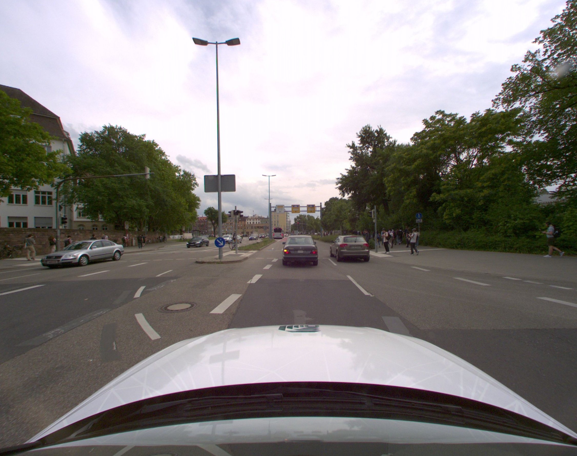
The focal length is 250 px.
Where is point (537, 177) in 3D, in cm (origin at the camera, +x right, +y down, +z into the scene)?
(2087, -416, 2023)

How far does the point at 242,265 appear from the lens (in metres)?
11.4

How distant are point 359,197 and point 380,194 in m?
5.36

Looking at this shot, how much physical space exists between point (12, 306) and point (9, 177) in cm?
1703

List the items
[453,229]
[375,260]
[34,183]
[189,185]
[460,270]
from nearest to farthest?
[460,270] < [375,260] < [34,183] < [453,229] < [189,185]

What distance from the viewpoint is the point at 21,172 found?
47.2ft

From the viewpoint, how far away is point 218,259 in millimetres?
13206

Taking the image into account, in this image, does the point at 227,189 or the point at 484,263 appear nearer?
the point at 484,263

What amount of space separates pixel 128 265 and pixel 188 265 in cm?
325

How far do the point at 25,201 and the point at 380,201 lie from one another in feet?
167

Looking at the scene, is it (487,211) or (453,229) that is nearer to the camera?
(487,211)

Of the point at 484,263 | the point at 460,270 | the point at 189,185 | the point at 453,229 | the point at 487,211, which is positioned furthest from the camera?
the point at 189,185

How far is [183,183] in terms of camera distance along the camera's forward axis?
45911 mm

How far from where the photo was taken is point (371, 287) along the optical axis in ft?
22.3

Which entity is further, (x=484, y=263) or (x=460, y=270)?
(x=484, y=263)

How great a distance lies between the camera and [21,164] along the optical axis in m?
14.3

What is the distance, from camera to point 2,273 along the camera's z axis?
11.5 metres

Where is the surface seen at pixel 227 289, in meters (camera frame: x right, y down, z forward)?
(-1.61, 1.63, 6.67)

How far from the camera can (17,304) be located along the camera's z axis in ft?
18.4

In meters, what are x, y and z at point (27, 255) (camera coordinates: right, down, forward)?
(-18.07, 1.87, 17.76)

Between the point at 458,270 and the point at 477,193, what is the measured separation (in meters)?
11.7

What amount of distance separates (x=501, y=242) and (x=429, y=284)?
11.7 metres

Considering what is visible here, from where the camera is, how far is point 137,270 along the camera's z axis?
34.1ft
